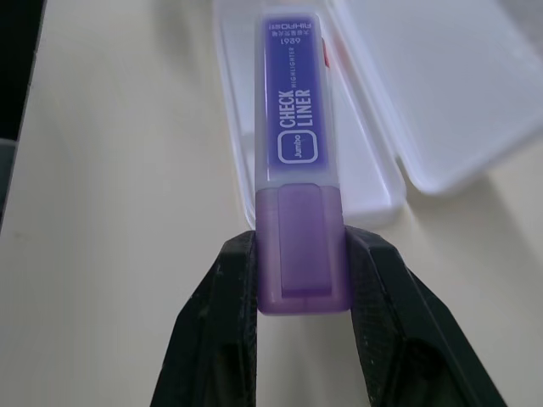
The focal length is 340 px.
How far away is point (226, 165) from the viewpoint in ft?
0.650

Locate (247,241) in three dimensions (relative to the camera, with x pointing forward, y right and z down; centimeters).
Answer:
(8.8, -0.5, 1.0)

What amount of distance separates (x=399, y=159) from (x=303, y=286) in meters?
0.135

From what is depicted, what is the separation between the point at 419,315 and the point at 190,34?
25.2cm

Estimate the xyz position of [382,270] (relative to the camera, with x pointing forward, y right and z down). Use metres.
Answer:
(0.069, 0.023, 0.014)

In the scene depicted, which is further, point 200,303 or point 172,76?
point 172,76

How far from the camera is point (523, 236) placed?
183mm

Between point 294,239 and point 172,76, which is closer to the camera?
point 294,239

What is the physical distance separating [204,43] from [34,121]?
12.6 cm

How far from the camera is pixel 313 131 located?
0.103 meters

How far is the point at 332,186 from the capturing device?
96 mm

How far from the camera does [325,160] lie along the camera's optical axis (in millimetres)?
99

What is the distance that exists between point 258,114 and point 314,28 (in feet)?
0.134

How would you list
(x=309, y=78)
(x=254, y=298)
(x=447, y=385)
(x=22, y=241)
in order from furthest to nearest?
(x=22, y=241), (x=309, y=78), (x=254, y=298), (x=447, y=385)

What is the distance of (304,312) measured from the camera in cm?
8.6

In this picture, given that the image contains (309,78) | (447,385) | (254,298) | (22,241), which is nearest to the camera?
(447,385)

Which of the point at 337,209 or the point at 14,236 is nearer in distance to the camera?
the point at 337,209

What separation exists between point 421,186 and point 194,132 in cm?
13.6

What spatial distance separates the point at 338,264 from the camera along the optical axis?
8.6 cm

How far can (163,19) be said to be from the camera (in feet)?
0.838

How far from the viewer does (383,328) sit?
6.4 cm

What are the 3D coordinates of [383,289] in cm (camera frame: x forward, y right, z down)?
(6.5, 2.2, 1.7)
